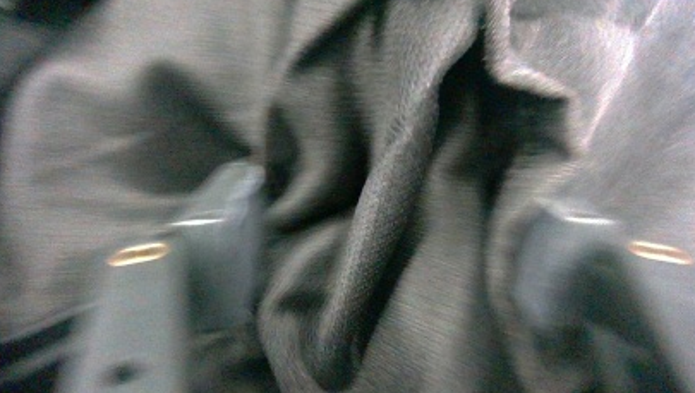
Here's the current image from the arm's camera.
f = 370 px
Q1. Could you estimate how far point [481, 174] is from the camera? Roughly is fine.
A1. 11 centimetres

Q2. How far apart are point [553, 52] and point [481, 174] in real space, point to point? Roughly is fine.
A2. 5 centimetres

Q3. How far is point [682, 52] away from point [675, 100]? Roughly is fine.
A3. 2 centimetres

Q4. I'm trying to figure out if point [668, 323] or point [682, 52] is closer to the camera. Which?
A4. point [668, 323]

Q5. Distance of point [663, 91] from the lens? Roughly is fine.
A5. 15 centimetres

